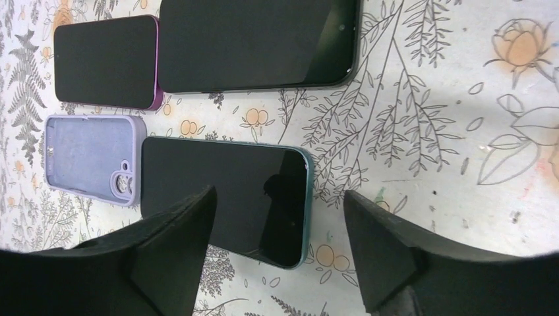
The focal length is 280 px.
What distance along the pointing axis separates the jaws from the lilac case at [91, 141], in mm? 100 mm
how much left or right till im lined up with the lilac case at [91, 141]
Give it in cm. 17.4 cm left
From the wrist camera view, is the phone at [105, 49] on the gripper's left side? Yes
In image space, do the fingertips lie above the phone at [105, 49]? No
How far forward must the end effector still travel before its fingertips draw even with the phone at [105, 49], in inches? 5.5 in
